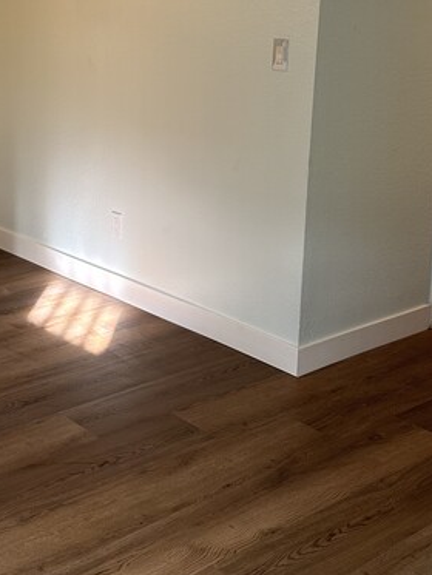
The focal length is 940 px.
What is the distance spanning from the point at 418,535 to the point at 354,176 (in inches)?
57.7

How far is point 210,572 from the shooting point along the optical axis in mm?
2502

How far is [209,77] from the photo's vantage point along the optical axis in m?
3.76

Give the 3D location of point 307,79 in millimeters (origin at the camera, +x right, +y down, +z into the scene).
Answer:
(331, -756, 3384)

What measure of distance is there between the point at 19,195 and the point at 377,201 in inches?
83.2

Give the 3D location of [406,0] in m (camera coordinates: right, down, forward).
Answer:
(0.73, -1.11, 3.60)

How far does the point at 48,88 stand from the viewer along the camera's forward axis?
463cm

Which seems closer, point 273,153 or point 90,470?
point 90,470

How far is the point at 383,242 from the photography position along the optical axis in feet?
12.8

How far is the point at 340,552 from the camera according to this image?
262 cm

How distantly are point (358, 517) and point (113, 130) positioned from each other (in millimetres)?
2232

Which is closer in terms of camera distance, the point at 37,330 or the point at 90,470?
the point at 90,470

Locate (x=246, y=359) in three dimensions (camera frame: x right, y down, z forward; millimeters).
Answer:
(118, 288, 3832)

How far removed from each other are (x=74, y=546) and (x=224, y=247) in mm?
1625

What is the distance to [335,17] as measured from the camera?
3352 mm

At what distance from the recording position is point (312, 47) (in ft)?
10.9

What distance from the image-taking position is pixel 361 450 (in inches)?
125

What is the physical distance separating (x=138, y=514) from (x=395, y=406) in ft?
3.86

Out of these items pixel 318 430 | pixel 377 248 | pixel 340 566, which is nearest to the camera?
pixel 340 566

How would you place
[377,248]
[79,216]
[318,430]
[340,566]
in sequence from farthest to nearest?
[79,216] → [377,248] → [318,430] → [340,566]

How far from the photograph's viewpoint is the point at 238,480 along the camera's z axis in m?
2.95

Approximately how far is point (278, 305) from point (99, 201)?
1.22 metres

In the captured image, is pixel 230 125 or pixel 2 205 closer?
pixel 230 125
